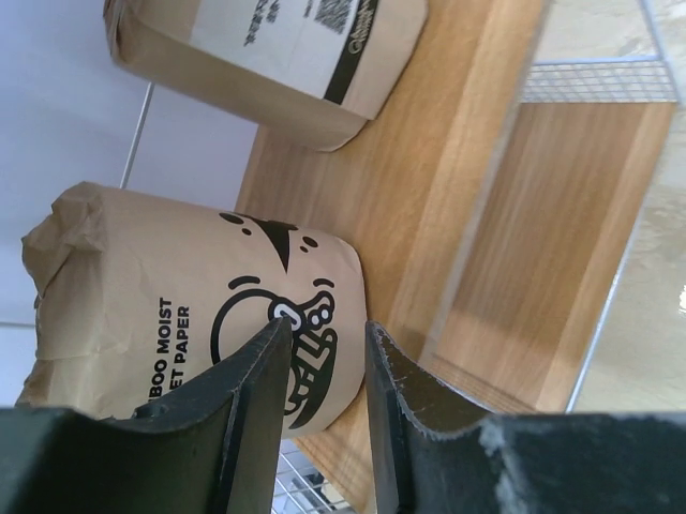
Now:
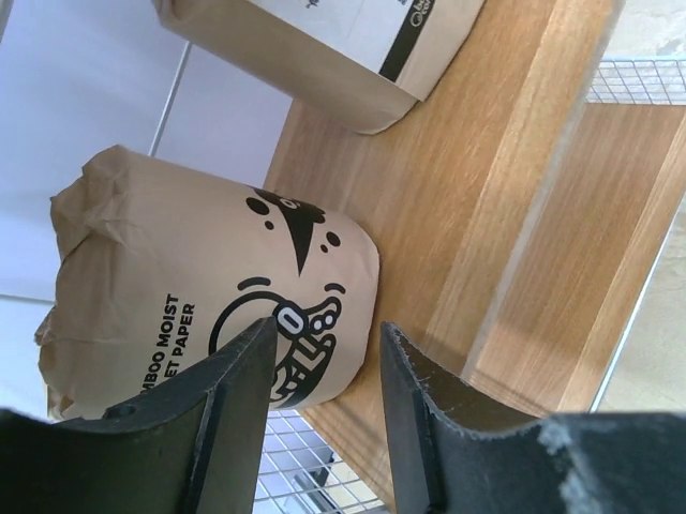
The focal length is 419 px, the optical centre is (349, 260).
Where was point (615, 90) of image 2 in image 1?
[579, 90]
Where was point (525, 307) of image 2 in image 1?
[504, 305]
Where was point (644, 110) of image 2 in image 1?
[609, 108]
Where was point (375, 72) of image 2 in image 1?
[320, 98]
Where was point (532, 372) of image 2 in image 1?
[512, 368]
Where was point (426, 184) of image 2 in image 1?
[378, 199]
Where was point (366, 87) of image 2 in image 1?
[315, 111]
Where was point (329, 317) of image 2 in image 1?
moved
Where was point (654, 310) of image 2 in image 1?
[625, 303]
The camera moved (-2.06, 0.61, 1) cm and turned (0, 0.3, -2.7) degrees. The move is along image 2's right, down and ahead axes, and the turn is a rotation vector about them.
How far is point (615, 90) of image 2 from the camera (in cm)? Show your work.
In image 1: (579, 90)
Lens distortion: small
Corrected for the turn = (579, 90) rotated by (0, -0.3, 2.7) degrees = (584, 101)
Shift in x = 584 - 615 = -31 px
Pixels from centre = 584 - 349 = 235 px
Depth = (focal length × move right - pixels from centre × move ahead) / shift = (419 × (-2.06) - 235 × 1) / (-31) = (-863.14 - 235) / (-31) = -1098.14 / (-31) = 35.4 cm
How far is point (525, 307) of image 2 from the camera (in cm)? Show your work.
In image 1: (504, 305)
Lens distortion: small
Corrected for the turn = (504, 305) rotated by (0, -0.3, 2.7) degrees = (499, 312)
Shift in x = 499 - 525 = -26 px
Pixels from centre = 499 - 349 = 150 px
Depth = (focal length × move right - pixels from centre × move ahead) / shift = (419 × (-2.06) - 150 × 1) / (-26) = (-863.14 - 150) / (-26) = -1013.14 / (-26) = 39.0 cm
